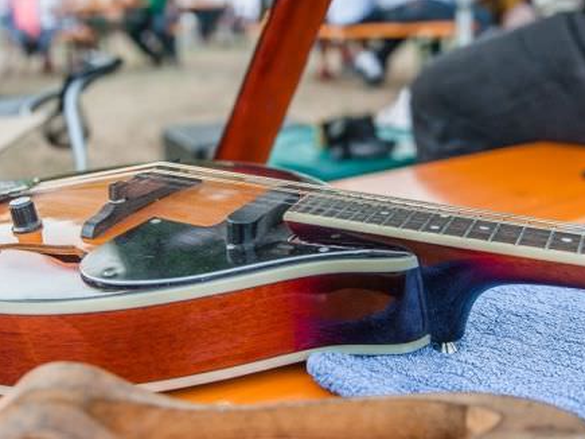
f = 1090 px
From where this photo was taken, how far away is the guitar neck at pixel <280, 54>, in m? 0.779 metres
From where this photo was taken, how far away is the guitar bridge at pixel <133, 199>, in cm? 66.9 centimetres
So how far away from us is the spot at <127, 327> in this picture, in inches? 24.5 inches
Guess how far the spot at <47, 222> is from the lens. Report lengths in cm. 66.3 centimetres
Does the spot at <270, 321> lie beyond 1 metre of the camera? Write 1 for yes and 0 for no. 0
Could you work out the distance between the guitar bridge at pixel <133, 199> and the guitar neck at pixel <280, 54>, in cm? 17.1 centimetres
